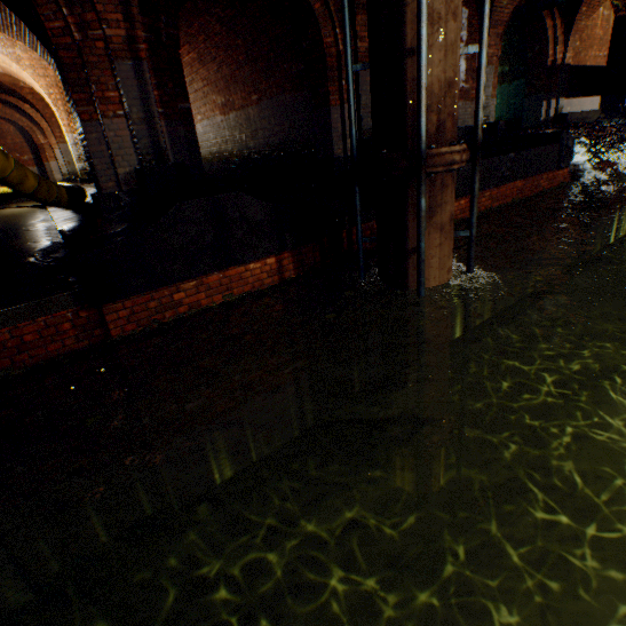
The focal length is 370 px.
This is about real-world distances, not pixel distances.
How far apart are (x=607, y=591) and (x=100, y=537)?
715 centimetres

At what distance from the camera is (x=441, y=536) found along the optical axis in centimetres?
603

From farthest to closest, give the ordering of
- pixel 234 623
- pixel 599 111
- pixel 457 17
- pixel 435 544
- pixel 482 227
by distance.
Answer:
pixel 599 111 > pixel 482 227 > pixel 435 544 > pixel 234 623 > pixel 457 17

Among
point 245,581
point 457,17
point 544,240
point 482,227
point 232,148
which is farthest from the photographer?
point 232,148

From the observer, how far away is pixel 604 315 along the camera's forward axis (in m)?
11.2

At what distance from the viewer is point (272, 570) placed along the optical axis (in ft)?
18.3

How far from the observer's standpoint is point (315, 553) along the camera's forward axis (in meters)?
5.78

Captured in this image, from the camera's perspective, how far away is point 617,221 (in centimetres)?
1452

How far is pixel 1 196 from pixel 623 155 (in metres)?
22.9

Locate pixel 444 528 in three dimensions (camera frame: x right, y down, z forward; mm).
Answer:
(2118, 3452, 6138)

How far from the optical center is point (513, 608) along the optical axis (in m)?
5.24

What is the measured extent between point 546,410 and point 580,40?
1438 centimetres

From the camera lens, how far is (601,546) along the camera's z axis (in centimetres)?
584

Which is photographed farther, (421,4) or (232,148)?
(232,148)

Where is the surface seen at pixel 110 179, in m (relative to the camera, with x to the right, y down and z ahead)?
(-3.37, -2.23, 5.92)

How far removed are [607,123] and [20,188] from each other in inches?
656

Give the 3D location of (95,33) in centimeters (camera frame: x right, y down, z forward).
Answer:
(-319, -410, 510)

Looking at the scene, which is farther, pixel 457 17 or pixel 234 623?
pixel 234 623

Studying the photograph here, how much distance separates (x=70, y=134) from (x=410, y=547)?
16419 millimetres

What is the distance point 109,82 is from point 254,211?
3.15 metres

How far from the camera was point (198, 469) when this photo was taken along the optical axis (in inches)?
232

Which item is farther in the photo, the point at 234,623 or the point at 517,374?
the point at 517,374

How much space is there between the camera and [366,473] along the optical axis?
6.76 meters
